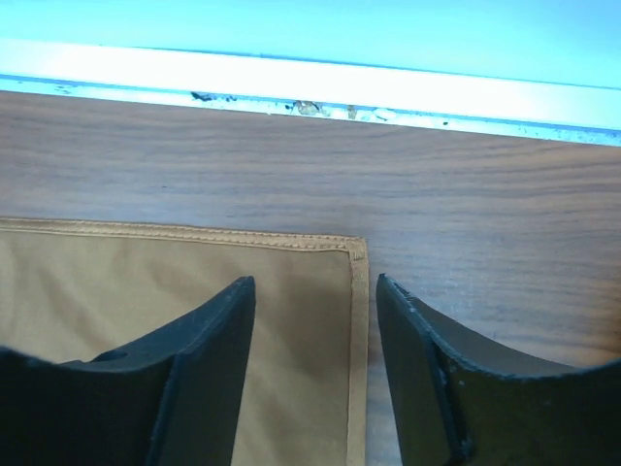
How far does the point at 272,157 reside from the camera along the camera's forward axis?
0.180m

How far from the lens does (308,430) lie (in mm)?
171

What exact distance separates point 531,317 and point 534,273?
2.0 centimetres

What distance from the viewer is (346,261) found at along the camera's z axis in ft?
0.576

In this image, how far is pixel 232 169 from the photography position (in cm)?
18.0

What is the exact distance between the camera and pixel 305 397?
172mm

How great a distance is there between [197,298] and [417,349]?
4.59 inches

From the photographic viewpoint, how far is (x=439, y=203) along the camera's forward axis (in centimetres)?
17.6

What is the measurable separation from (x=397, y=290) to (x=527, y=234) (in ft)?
0.289

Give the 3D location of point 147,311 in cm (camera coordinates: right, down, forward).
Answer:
(-7.9, 3.3, 17.6)

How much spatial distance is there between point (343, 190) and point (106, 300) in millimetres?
122

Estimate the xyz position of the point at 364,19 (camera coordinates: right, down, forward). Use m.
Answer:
(0.019, -0.092, 0.159)

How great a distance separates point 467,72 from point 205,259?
152 millimetres

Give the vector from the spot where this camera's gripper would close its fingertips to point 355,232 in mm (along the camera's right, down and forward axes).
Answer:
(19, -21, 27)

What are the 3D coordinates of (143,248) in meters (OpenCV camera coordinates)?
(-0.082, 0.004, 0.179)

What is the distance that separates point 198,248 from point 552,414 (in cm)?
15.8

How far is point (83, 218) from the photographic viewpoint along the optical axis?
0.180 m

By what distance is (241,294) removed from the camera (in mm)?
124

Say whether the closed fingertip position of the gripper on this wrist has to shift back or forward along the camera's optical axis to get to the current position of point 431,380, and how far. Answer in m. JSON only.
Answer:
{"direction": "back", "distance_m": 0.069}

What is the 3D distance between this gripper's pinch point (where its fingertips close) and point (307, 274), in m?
0.027

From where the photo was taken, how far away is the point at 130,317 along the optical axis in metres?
0.176

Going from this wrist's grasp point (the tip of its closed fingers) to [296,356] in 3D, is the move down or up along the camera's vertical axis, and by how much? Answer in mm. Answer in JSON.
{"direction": "down", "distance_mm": 35}
